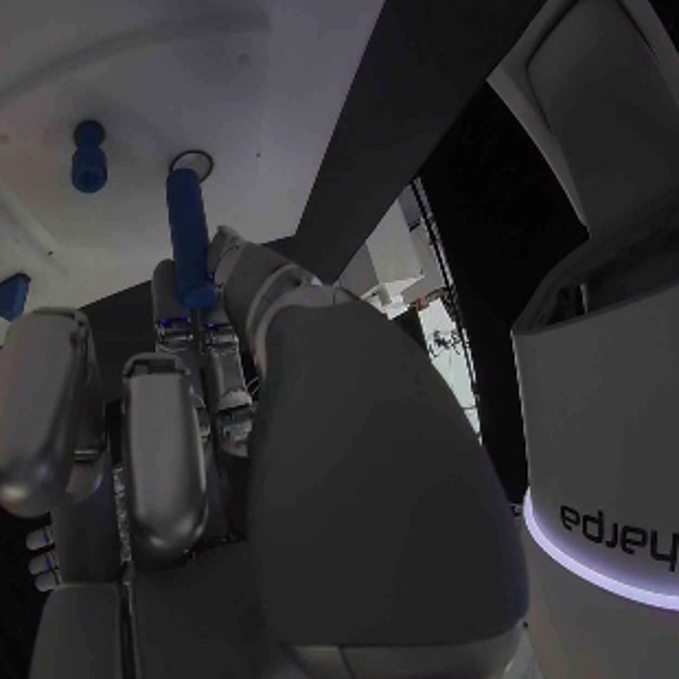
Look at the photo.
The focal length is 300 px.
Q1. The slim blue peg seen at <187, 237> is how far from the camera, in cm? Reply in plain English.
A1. About 11.1 centimetres from the camera.

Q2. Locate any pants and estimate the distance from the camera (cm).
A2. I don't see any pants in this image.

